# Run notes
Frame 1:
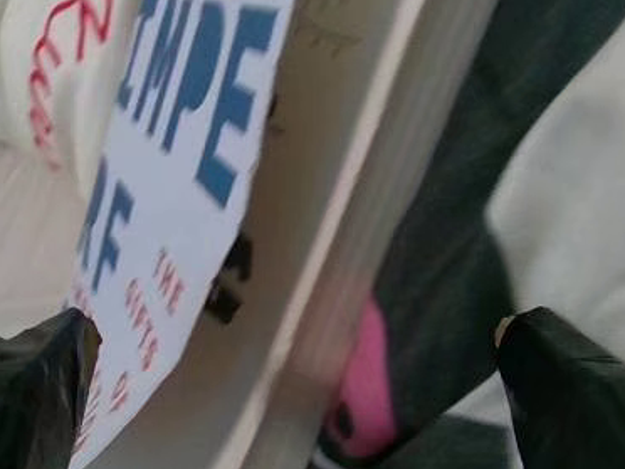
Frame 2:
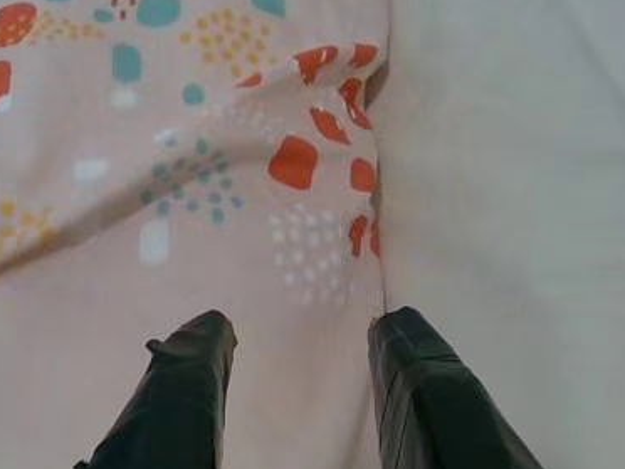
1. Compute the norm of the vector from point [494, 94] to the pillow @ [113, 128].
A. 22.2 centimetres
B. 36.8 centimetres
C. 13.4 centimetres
A
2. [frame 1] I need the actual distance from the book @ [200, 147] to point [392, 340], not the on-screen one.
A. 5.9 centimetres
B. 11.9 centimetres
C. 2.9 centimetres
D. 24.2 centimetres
A
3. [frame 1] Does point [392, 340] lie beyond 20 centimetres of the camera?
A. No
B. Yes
A
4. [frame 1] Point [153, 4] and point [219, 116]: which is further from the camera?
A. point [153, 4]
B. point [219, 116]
A
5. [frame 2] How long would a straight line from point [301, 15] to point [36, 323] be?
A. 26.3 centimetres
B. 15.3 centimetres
A
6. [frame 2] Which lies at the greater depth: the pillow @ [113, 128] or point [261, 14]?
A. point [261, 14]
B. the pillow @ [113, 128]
A
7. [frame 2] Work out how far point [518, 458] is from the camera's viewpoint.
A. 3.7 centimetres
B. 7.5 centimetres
B
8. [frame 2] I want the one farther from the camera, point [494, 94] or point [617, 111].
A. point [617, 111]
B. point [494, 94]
B
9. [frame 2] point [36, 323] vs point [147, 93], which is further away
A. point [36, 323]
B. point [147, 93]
B
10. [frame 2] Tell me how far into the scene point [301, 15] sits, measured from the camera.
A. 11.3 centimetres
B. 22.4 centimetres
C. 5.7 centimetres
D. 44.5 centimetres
D
